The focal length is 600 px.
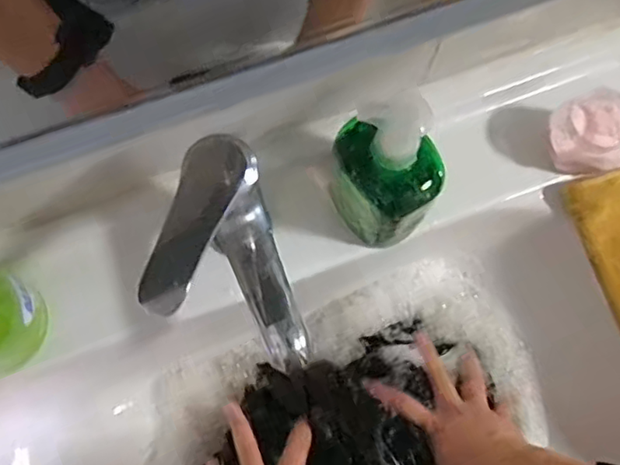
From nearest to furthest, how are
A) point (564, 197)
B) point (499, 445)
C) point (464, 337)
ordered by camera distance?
1. point (499, 445)
2. point (564, 197)
3. point (464, 337)

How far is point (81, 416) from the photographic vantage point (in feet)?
1.79

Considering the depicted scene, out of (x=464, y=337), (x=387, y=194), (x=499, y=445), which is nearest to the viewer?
(x=387, y=194)

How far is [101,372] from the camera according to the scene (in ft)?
1.85

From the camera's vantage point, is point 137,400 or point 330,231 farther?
point 137,400

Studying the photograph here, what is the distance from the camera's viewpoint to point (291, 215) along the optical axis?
522 mm

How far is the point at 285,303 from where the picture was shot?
0.39m

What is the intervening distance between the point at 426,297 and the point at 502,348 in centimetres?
8.6

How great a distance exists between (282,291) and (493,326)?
282mm

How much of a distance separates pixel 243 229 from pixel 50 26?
23.2 cm

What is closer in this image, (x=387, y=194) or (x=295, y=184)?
(x=387, y=194)

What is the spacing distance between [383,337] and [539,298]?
156 mm

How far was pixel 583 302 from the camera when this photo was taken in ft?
1.86

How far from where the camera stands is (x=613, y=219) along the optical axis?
1.713 feet

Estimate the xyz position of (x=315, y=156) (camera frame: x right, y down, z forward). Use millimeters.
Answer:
(5, -67, 525)

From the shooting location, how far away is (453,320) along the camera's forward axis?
0.59m

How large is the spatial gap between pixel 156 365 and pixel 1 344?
17.8 centimetres

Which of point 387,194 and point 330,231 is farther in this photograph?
point 330,231

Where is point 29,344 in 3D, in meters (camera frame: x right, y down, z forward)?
(-0.221, 0.088, 0.460)

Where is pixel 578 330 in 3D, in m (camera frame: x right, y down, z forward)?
(0.253, 0.092, 0.574)

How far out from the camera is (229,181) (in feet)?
1.16

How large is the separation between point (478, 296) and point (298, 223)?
0.20 metres

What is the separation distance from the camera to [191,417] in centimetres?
58.8
